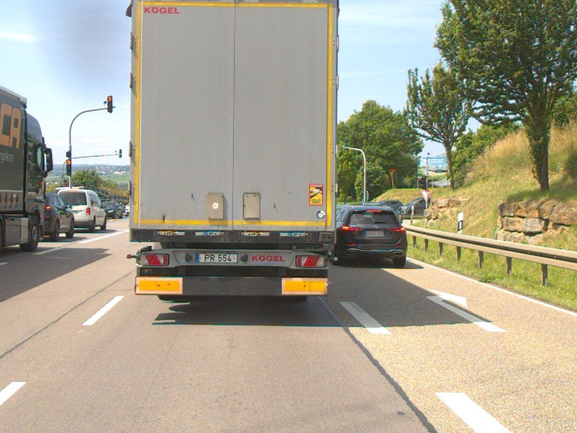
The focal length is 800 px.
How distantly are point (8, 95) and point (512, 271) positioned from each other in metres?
12.4

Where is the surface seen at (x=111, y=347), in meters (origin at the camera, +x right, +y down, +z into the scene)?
(-1.86, 1.30, 8.32)

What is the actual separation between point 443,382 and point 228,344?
95.3 inches

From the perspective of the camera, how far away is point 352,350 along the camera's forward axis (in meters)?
8.42

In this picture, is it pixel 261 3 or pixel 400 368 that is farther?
pixel 261 3

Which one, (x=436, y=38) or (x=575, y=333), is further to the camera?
(x=436, y=38)

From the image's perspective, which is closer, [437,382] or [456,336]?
[437,382]

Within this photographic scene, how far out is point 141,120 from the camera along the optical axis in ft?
31.8

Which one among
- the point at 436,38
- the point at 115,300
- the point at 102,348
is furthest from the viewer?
the point at 436,38

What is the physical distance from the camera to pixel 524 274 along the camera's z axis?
57.9ft

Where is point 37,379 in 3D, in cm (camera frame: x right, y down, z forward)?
(-216, 133, 680)

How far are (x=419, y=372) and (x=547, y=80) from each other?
56.4ft

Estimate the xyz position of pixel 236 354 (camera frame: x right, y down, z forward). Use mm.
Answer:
(-531, 1344, 8204)

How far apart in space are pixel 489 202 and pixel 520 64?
8.00m

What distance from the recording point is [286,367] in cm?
752

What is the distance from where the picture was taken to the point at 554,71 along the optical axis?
22054 millimetres

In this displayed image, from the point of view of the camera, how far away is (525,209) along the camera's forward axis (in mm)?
23062

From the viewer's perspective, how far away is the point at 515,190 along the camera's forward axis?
26465 mm

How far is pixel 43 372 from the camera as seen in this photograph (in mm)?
7002

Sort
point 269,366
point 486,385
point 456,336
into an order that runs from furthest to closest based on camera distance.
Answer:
point 456,336, point 269,366, point 486,385

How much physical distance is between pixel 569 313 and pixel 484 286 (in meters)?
3.66

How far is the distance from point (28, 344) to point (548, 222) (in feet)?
56.5

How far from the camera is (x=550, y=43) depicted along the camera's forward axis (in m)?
22.0
